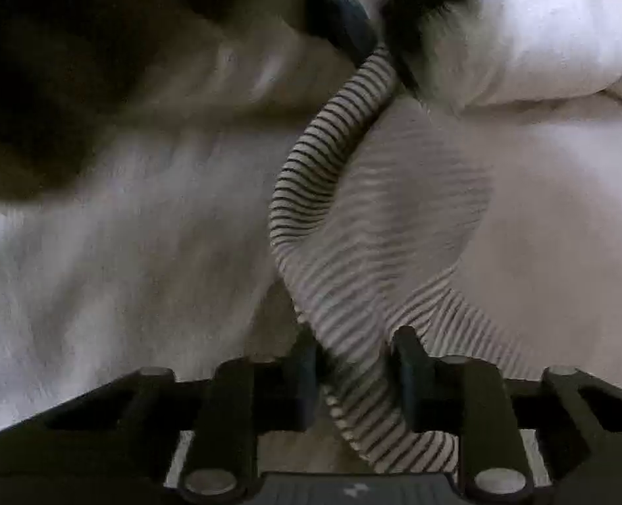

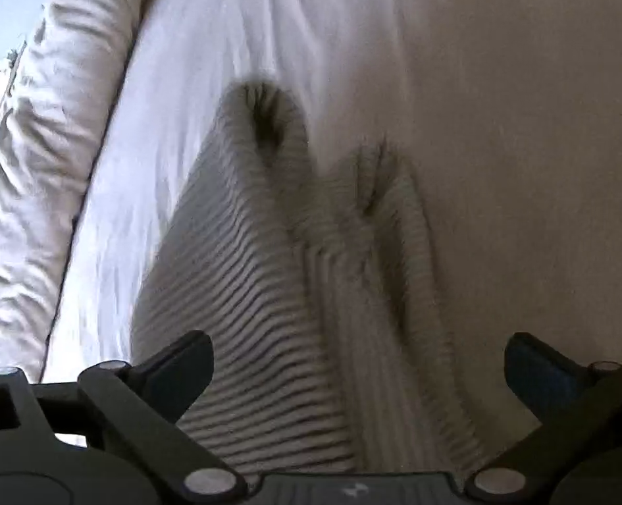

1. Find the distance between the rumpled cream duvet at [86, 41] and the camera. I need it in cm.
~51cm
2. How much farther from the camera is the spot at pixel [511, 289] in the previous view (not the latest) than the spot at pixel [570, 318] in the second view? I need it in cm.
7cm
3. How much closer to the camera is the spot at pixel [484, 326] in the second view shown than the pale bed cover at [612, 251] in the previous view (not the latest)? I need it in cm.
10cm
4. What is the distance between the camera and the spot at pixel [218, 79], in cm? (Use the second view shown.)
~38cm
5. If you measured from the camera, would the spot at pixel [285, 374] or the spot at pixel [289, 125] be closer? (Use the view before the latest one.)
The spot at pixel [285, 374]
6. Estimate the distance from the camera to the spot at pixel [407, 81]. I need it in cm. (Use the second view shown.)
~23cm
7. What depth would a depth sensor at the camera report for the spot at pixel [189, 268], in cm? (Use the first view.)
~18cm
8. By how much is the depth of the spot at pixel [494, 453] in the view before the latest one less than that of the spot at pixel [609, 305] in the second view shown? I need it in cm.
8cm
